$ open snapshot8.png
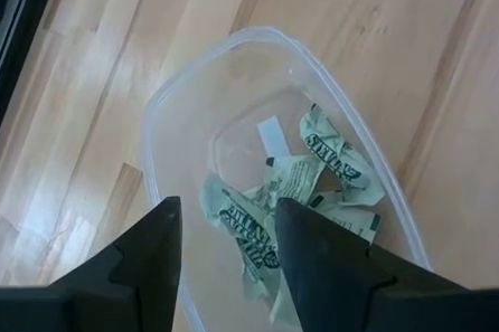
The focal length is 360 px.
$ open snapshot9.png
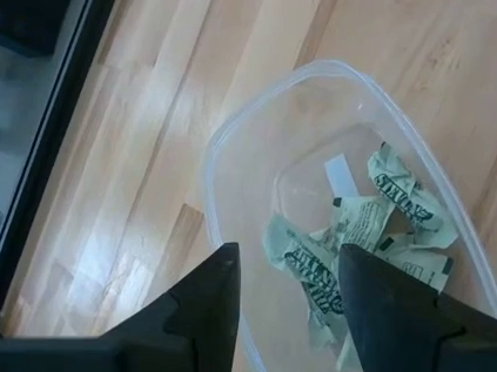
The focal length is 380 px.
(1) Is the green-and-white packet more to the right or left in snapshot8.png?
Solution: right
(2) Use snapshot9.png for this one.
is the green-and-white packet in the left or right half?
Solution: right
